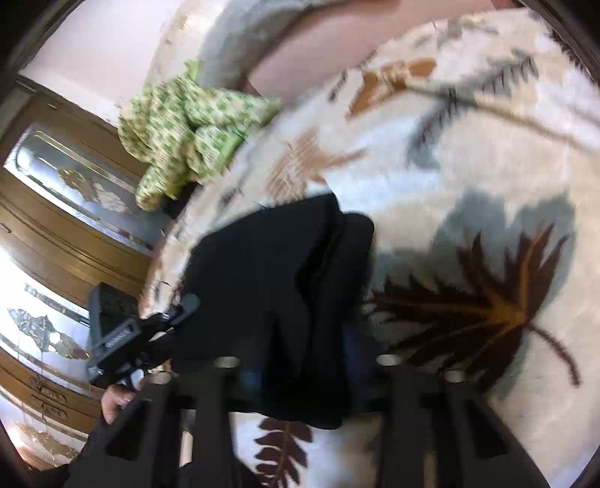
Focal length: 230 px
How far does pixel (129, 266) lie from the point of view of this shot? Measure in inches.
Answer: approximately 39.0 in
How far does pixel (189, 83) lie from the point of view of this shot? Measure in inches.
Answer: approximately 18.9 in
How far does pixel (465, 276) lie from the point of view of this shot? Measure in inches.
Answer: approximately 3.6 in
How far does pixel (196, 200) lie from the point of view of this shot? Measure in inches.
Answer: approximately 24.5 in
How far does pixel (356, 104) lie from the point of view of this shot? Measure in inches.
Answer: approximately 9.2 in
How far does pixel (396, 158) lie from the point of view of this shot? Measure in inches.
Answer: approximately 6.2 in
